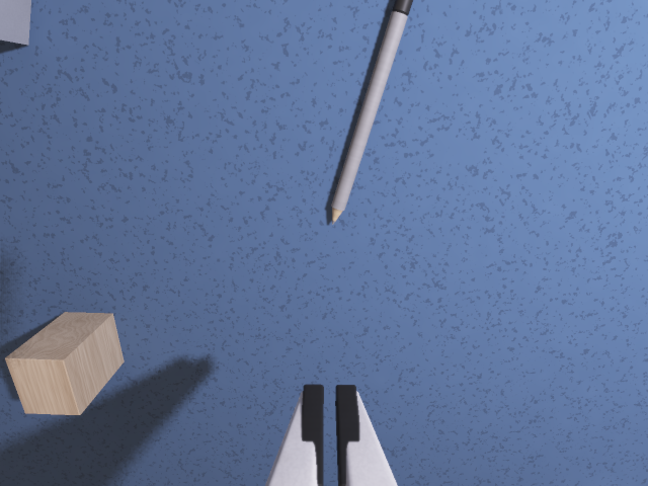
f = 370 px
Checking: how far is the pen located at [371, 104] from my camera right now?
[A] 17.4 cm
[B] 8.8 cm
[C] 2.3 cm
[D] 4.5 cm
[A]
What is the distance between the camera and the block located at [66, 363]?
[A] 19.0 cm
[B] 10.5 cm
[A]
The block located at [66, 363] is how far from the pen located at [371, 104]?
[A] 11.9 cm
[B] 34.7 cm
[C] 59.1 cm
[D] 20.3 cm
[D]
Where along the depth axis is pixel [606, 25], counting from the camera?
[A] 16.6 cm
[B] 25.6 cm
[A]
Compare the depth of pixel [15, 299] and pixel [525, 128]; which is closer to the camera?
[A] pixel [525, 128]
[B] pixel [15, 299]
[A]
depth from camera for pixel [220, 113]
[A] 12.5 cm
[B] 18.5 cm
[B]
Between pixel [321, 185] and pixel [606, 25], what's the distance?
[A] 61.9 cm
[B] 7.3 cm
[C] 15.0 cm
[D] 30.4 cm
[C]
